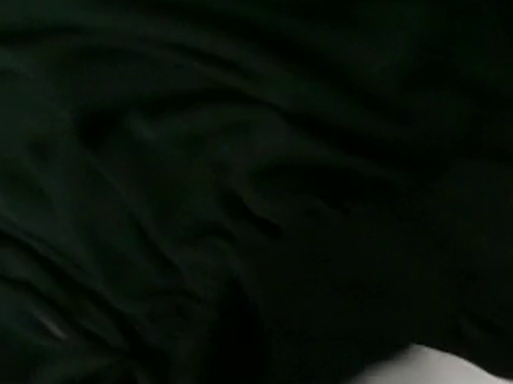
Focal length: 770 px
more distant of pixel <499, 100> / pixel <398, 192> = pixel <398, 192>
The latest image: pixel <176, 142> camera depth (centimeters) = 21
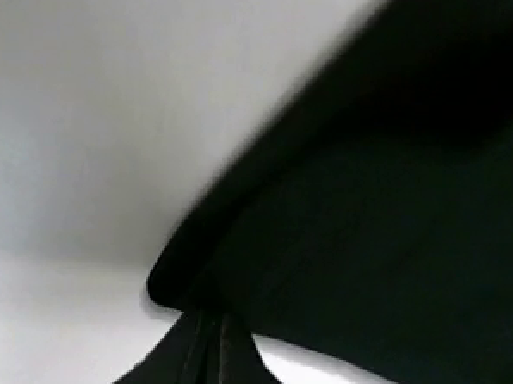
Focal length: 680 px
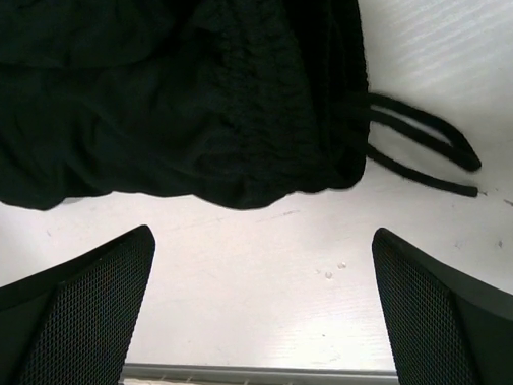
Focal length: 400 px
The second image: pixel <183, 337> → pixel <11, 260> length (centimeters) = 5
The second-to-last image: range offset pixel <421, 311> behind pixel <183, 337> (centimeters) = 6
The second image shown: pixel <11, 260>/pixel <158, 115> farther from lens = pixel <11, 260>
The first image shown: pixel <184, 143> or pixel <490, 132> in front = pixel <490, 132>
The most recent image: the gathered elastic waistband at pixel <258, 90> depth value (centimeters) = 17
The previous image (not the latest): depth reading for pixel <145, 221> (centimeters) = 14
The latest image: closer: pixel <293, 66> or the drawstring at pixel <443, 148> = pixel <293, 66>
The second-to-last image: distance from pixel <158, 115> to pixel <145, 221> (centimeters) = 3
